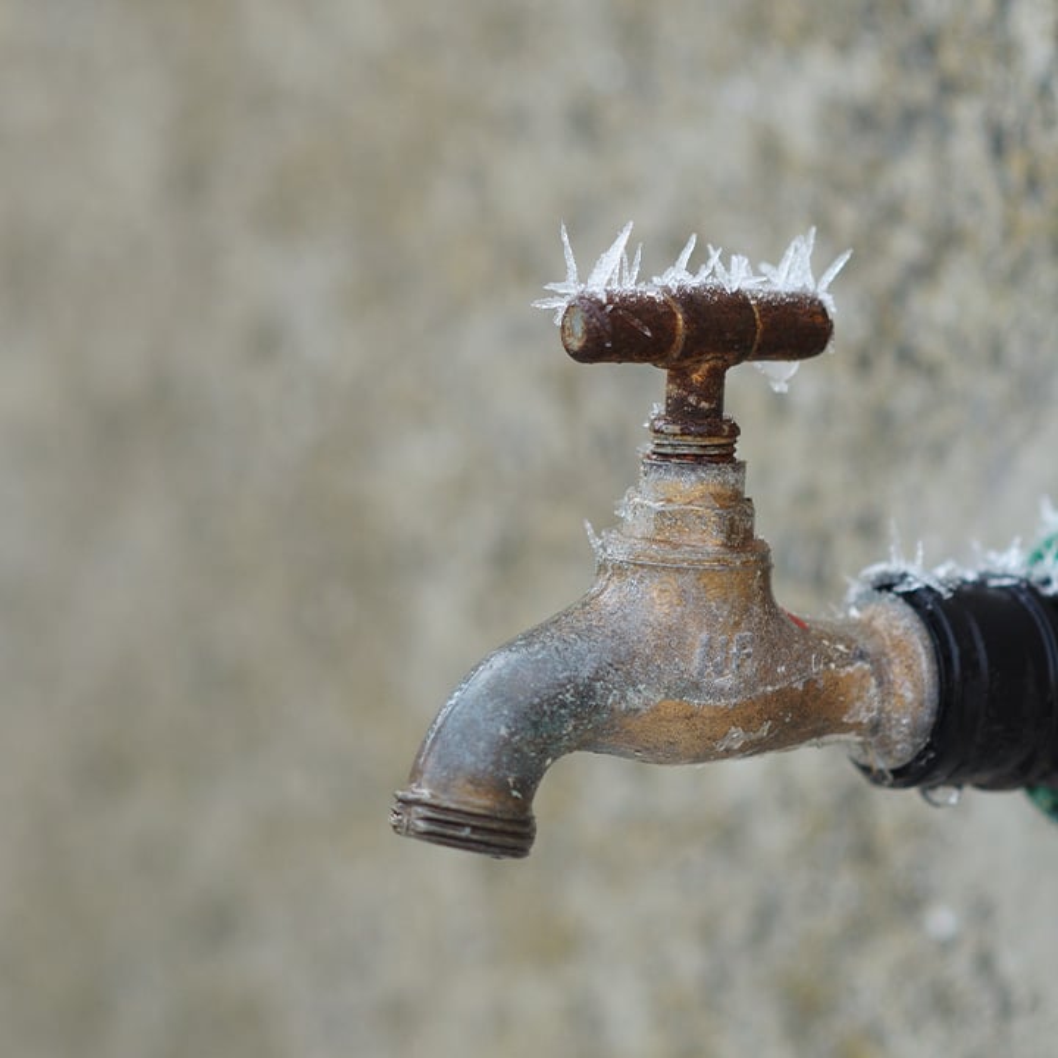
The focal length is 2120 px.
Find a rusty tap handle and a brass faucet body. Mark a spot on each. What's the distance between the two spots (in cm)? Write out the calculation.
Rusty tap handle: at (694, 343), depth ≈ 37.8 cm
Brass faucet body: at (673, 607), depth ≈ 39.5 cm
Gap across the image ≈ 4.8 cm
Depth gap = 39.5 − 37.8 = 1.7 cm
Distance = √(gap across the image² + depth gap²) = √(4.8² + 1.7²) = 5.1 cm
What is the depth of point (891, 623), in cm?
43.0
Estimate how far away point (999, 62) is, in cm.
51.7
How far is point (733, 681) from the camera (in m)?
0.398
